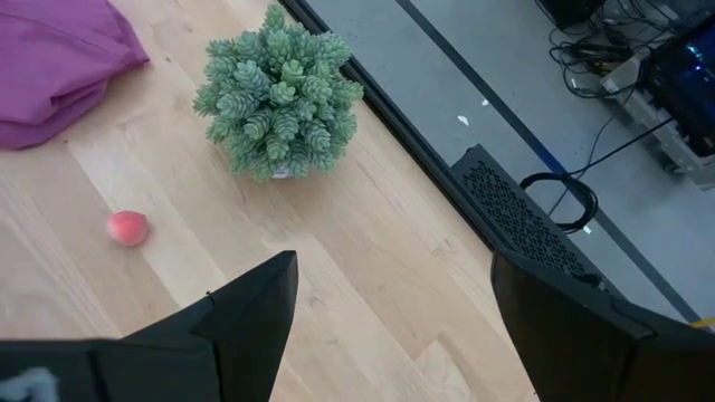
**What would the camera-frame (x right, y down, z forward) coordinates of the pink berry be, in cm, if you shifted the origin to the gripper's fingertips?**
-22.4, 0.1, 22.2

